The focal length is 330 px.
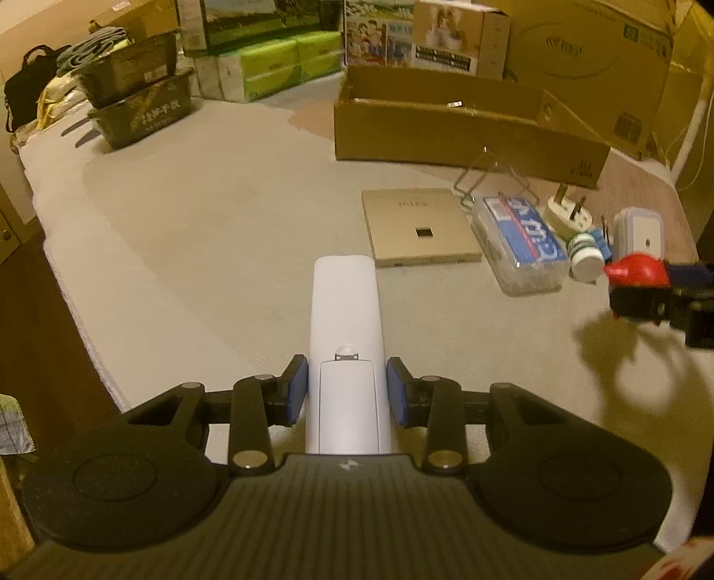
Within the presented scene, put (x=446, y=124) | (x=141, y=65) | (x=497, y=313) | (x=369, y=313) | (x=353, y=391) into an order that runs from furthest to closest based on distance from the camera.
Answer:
(x=141, y=65)
(x=446, y=124)
(x=497, y=313)
(x=369, y=313)
(x=353, y=391)

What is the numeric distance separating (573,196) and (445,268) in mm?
230

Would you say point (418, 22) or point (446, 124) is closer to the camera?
point (446, 124)

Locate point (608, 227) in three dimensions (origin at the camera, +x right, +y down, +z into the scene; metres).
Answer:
(0.295, -0.063, 0.288)

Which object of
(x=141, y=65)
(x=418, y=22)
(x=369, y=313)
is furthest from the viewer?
(x=418, y=22)

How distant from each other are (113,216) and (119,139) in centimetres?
23.2

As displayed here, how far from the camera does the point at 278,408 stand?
97 millimetres

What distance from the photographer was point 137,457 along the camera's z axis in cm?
5.2

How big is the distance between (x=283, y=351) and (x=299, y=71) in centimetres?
56.0

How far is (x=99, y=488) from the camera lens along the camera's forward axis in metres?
0.04

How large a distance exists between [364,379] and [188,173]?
0.34 m

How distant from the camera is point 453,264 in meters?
0.25

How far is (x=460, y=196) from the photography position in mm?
308

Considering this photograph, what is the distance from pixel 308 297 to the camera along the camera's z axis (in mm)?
228

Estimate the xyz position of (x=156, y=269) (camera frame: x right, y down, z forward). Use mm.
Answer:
(-161, -11, 247)

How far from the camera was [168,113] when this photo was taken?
1.496 feet

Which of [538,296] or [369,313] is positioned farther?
[538,296]

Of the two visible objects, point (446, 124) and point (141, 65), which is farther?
point (141, 65)

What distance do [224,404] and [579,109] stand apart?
2.284 feet

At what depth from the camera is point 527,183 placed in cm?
32.9

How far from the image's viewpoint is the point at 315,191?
31.1 cm

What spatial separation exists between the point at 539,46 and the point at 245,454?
69.8 cm

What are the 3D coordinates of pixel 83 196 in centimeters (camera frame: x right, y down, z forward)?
(-36.4, -11.8, 33.9)
